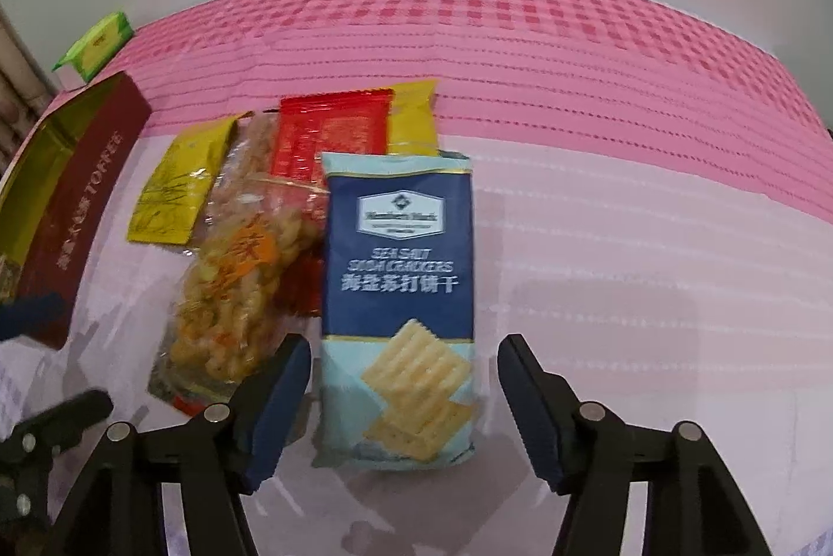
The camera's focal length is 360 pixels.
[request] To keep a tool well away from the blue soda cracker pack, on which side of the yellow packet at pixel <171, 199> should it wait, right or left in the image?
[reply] left
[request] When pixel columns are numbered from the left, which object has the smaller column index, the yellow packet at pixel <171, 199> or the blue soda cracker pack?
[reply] the yellow packet
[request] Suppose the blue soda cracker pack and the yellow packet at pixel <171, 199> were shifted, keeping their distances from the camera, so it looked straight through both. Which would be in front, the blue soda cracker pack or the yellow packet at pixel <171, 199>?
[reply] the blue soda cracker pack
